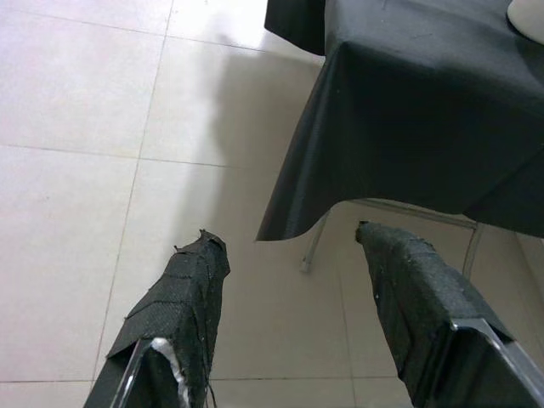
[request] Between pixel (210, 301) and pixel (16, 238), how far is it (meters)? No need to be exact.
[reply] About 0.90 m
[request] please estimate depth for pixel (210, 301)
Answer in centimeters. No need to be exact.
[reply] About 8 cm
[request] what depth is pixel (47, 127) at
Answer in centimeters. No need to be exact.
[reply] About 90 cm
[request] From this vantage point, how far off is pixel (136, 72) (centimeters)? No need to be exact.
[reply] About 105 cm
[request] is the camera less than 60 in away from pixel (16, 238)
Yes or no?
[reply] Yes
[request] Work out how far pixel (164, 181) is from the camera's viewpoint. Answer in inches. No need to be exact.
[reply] About 36 in
